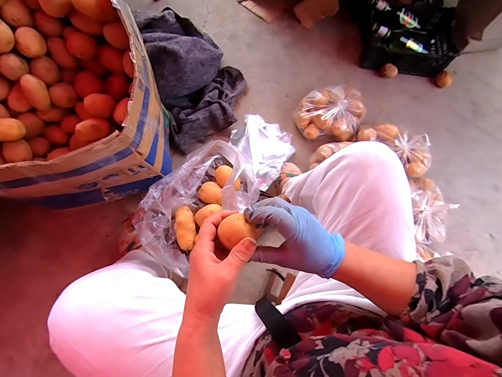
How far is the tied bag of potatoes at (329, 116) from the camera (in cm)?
91.7
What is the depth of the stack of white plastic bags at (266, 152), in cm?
87.5
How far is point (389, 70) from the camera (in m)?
0.978
